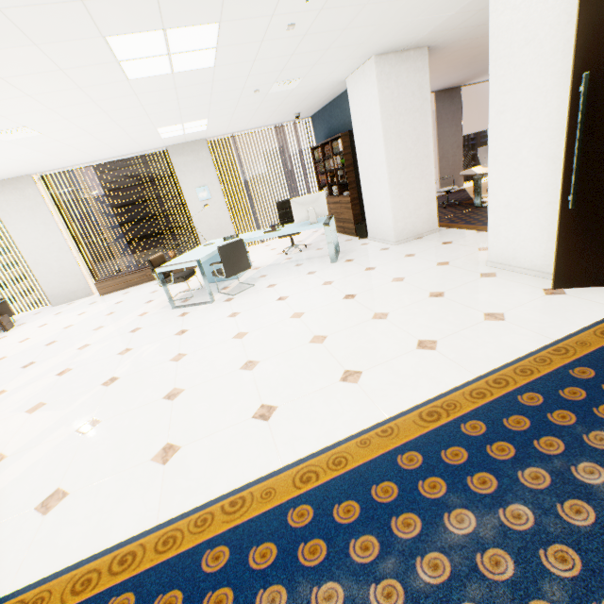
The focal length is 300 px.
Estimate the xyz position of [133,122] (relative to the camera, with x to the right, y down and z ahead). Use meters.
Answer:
(-2.77, -2.95, 4.96)

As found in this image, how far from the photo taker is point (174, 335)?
4172mm

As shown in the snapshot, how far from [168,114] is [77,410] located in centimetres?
465

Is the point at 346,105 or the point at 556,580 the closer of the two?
the point at 556,580

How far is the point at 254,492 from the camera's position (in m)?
1.74

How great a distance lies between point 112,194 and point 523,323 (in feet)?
218

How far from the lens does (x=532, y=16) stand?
2635 millimetres

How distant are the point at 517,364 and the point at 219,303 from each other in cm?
407

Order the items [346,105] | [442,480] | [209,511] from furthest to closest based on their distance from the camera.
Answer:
[346,105], [209,511], [442,480]

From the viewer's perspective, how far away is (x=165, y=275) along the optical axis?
5742 mm

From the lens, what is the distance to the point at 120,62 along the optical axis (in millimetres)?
3000

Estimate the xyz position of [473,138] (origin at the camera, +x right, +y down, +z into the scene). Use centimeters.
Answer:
(4116, -3934, 7256)

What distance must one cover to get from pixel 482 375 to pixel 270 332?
2.19 meters

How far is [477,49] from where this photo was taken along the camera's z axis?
5.74 metres

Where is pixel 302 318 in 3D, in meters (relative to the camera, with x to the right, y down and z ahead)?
(0.01, 0.20, 3.73)

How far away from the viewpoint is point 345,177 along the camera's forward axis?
716 centimetres

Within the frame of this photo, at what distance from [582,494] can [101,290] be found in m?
8.88

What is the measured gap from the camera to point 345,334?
3139 millimetres

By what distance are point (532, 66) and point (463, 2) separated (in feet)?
5.34

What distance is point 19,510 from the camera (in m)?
2.02

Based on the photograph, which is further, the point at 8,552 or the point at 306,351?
the point at 306,351

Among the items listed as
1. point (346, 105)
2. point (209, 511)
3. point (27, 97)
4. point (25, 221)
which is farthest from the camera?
point (25, 221)

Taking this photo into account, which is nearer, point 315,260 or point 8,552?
point 8,552
